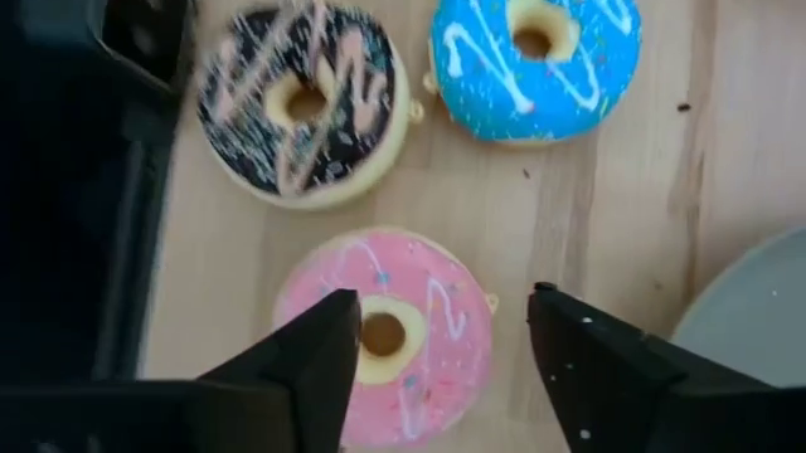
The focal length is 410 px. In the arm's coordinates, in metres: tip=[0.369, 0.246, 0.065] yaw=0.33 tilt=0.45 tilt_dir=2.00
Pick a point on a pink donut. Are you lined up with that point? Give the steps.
Pink donut: at (384, 332)
Spot straight below the gripper: (440, 289)
Gap right in the image ≈ -0.020 m
Gap up in the image ≈ -0.016 m
Image right, in the arm's axes = (cos(yaw), sin(yaw)) = (cos(0.33), sin(0.33)) = (0.946, 0.324)
Image up, in the arm's axes = (-sin(yaw), cos(yaw)) = (-0.324, 0.946)
Move = gap right × image right + gap up × image up = -0.020 × (0.946, 0.324) + (-0.016) × (-0.324, 0.946) = (-0.014, -0.022) m
New position = tip + move = (0.369, 0.246) + (-0.014, -0.022) = (0.355, 0.224) m
Length of the move = √((-0.014)² + (-0.022)²) = 0.026 m
Lined up (within 0.02 m)? 0.026 ≥ 0.02, so no
